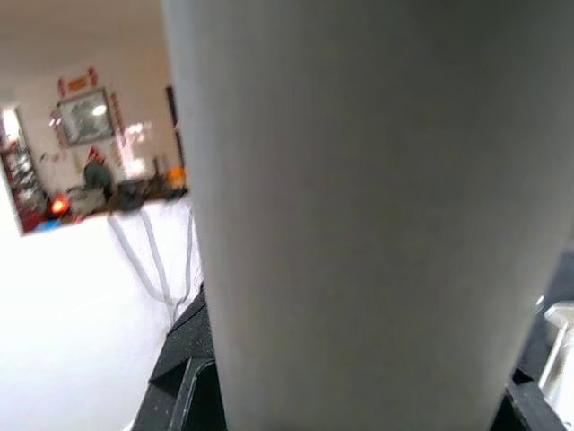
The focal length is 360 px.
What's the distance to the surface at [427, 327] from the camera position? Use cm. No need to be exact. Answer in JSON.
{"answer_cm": 5}
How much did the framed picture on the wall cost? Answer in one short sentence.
I can't tell its price from the photo.
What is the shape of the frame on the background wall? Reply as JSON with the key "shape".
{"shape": "rectangular"}
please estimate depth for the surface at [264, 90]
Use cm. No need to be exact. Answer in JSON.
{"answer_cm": 5}
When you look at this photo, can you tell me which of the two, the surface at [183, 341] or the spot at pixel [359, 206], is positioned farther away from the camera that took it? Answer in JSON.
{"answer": "surface at [183, 341]"}
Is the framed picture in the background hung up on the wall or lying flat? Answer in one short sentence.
It is hung up on the wall.
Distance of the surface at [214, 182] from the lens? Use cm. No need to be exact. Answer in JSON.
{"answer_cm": 5}
